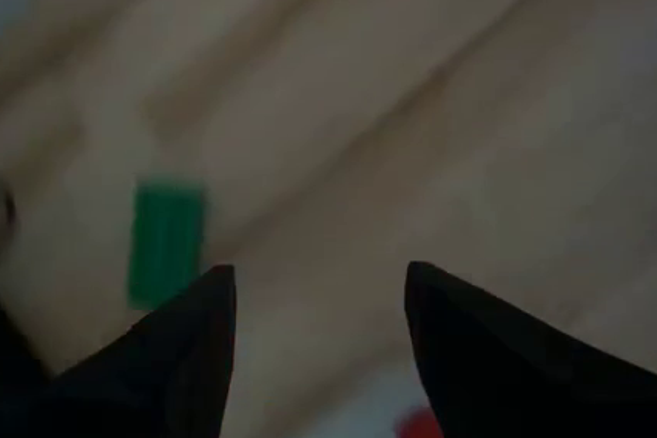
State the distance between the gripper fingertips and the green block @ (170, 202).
approximately 16.1 centimeters
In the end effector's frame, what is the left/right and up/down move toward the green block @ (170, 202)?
6.6 centimeters to the left, 3.5 centimeters down
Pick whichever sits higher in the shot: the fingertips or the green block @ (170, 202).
the green block @ (170, 202)
